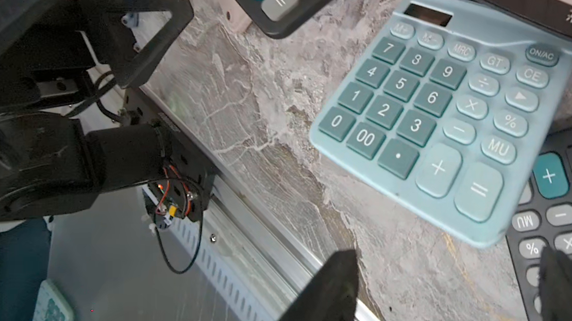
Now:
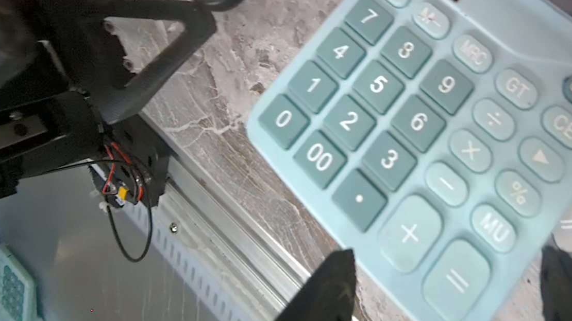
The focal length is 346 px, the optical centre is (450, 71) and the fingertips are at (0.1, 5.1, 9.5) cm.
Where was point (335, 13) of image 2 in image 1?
[366, 51]
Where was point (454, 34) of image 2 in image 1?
[447, 44]
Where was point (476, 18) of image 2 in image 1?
[460, 32]
